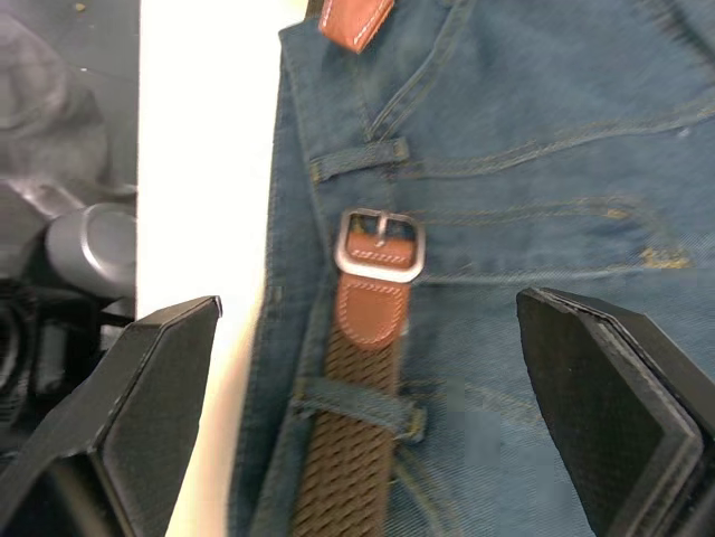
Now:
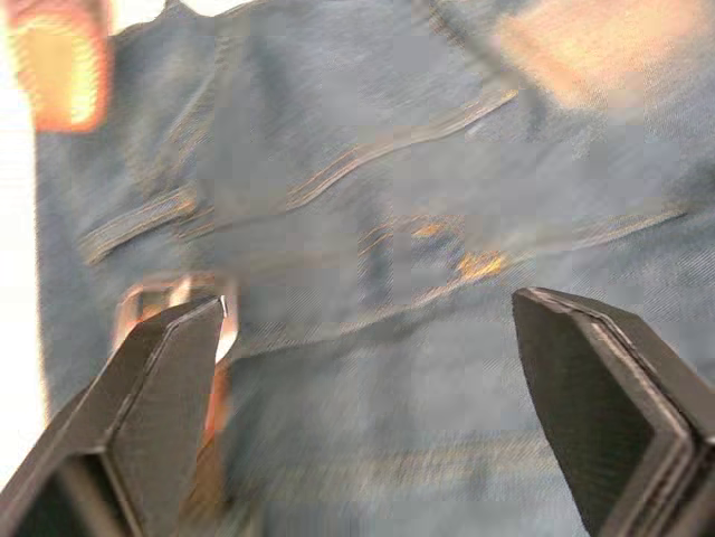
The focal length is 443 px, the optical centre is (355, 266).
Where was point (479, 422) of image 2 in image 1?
out of view
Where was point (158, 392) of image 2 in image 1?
on the gripper
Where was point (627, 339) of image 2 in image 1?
on the gripper
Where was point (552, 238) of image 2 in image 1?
out of view
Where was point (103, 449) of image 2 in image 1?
on the gripper
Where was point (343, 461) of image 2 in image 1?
hidden
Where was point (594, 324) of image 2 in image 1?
on the gripper
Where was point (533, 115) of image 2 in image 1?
out of view
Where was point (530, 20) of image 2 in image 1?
out of view
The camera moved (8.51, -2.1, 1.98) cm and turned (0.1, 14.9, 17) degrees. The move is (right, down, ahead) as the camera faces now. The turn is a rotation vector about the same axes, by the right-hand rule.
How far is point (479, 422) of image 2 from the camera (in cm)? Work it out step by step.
In image 1: out of view, so can't triangulate
Depth by eye ≈ 18.9 cm
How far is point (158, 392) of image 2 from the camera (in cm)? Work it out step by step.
In image 1: it moves with the camera, so can't triangulate
Depth by eye ≈ 7.0 cm
